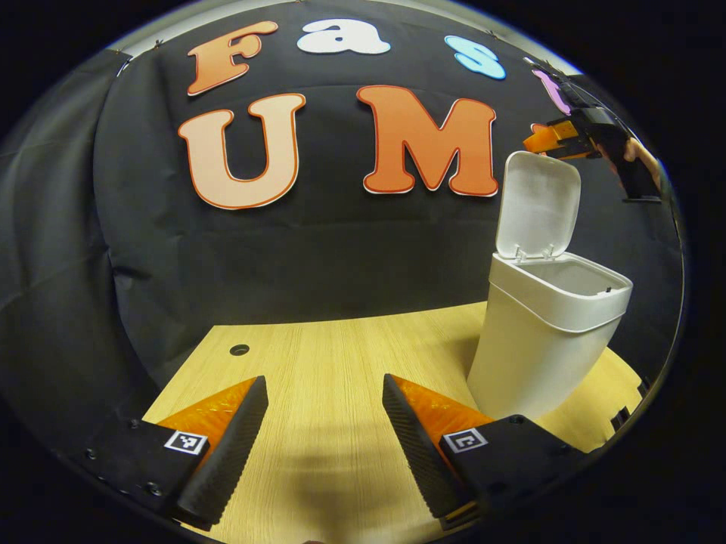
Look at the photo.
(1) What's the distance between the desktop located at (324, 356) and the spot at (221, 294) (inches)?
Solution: 12.0 inches
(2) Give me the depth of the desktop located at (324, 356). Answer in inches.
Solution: 20.2 inches
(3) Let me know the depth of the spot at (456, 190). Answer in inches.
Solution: 20.0 inches
